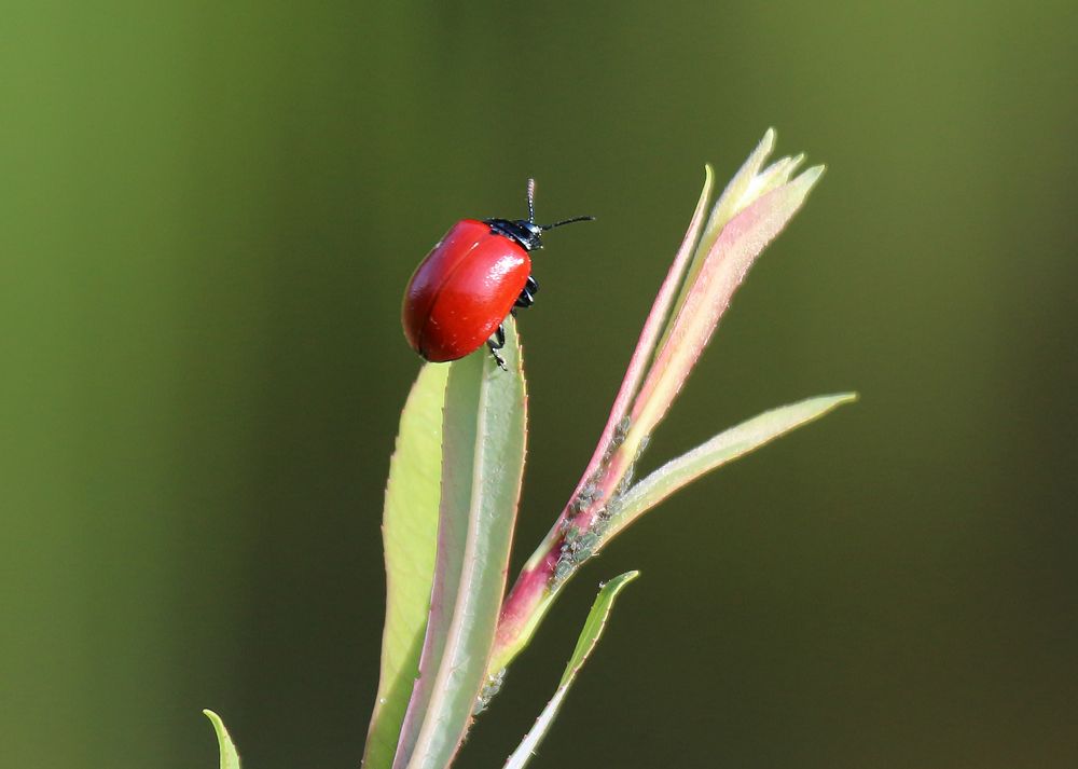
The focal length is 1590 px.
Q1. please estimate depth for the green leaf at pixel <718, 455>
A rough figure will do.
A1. roughly 91mm

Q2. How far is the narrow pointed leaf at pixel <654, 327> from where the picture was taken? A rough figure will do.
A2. roughly 91mm

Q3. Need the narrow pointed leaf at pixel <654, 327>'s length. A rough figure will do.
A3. roughly 20mm

